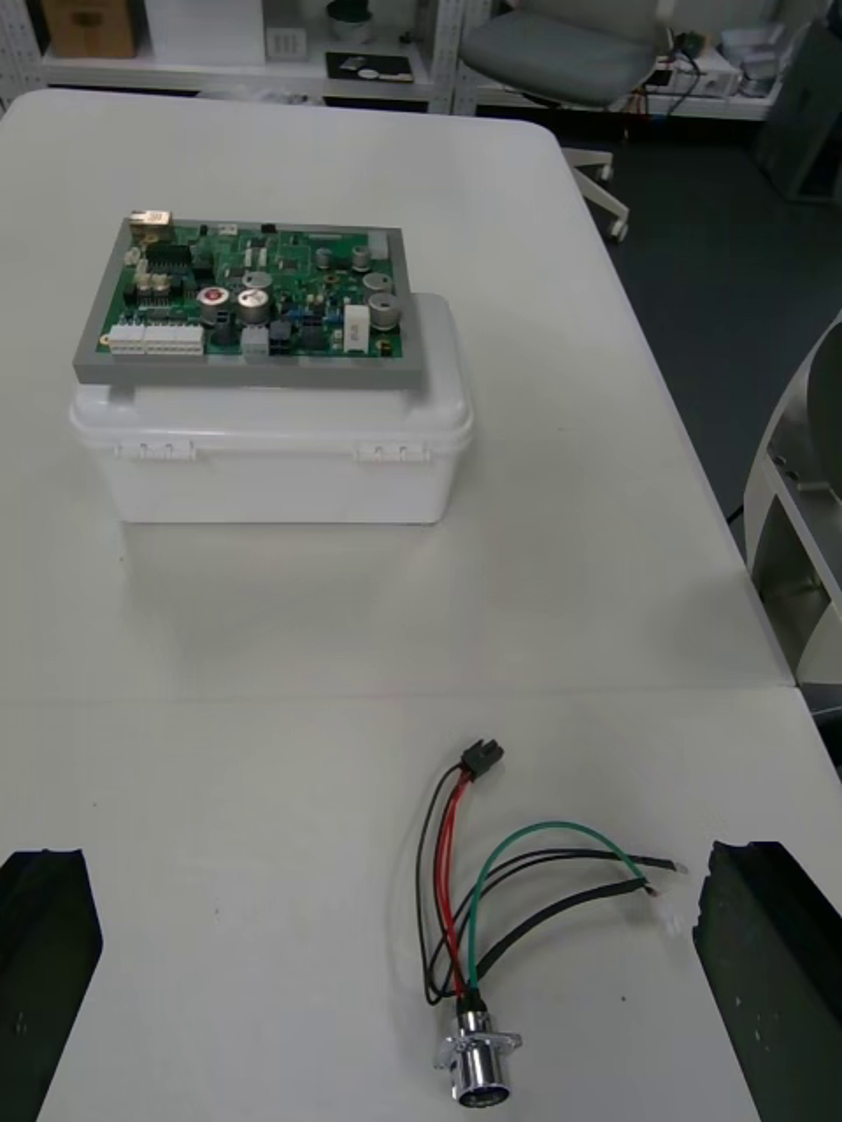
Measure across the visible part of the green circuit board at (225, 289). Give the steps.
Actual span ≈ 17.4 cm
Endpoints: (114, 287), (391, 292)
Span in pixels = √((391 − 114)² + (292 − 287)²) = 277 px
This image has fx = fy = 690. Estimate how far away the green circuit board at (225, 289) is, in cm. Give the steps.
Distance = focal length × actual span ÷ span in pixels = 690 × 17.4 ÷ 277 = 43.3 cm
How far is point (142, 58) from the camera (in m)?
2.338
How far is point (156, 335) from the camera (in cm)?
39.4
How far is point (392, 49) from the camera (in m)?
2.568
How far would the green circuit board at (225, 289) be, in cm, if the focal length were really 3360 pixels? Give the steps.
Distance = focal length × actual span ÷ span in pixels = 3360 × 17.4 ÷ 277 = 211.1 cm
